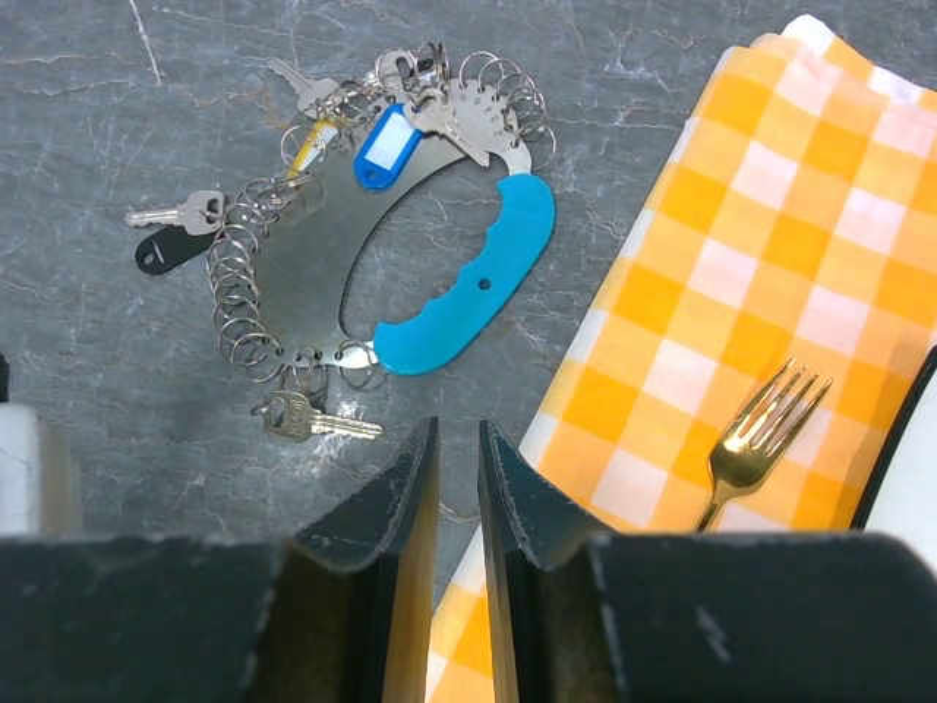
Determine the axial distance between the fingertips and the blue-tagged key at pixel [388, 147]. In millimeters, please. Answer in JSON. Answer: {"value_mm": 182}
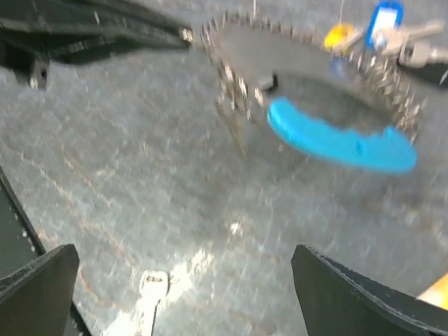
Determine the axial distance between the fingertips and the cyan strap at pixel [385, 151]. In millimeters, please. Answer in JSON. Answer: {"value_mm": 90}
